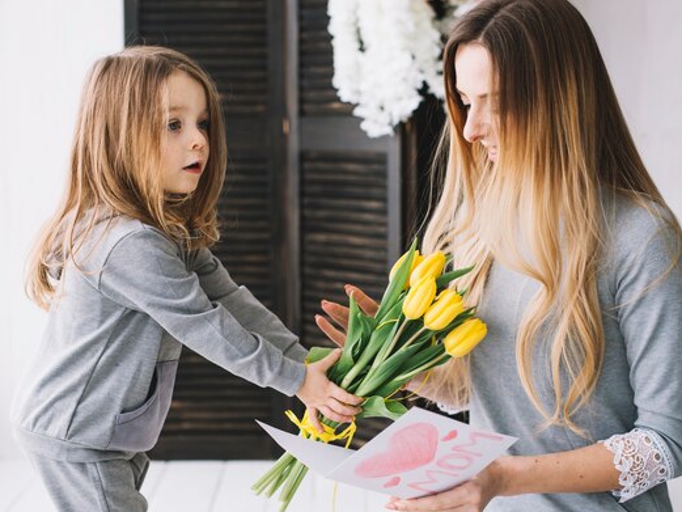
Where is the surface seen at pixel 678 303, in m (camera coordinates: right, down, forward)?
(0.44, 0.06, 1.37)

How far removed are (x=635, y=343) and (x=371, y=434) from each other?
2.23 m

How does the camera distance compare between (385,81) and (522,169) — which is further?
(385,81)

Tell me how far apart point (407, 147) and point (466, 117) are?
5.76 feet

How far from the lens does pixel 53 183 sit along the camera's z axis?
4.03m

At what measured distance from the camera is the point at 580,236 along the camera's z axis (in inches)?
55.2

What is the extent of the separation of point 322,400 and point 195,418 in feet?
7.58

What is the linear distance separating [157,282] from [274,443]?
7.15 ft

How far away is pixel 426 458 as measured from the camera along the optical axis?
1259 millimetres

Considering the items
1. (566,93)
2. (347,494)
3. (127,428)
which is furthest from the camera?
(347,494)

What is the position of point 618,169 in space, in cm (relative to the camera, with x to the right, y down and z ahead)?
(39, -12, 147)

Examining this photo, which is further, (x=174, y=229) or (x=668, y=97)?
(x=668, y=97)

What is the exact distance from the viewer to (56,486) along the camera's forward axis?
1.91 metres

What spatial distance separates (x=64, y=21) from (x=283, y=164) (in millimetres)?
1001

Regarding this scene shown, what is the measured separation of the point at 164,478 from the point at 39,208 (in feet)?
3.71

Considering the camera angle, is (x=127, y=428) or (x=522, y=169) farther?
(x=127, y=428)

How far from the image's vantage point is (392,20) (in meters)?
3.12

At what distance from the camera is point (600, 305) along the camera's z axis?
4.67 feet

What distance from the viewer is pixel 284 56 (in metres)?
3.72

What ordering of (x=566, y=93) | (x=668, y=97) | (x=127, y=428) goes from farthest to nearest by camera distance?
1. (x=668, y=97)
2. (x=127, y=428)
3. (x=566, y=93)

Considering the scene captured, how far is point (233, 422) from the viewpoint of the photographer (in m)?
3.88

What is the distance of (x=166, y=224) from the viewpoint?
6.35 feet

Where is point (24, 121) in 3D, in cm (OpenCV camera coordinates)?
(-119, -51, 404)
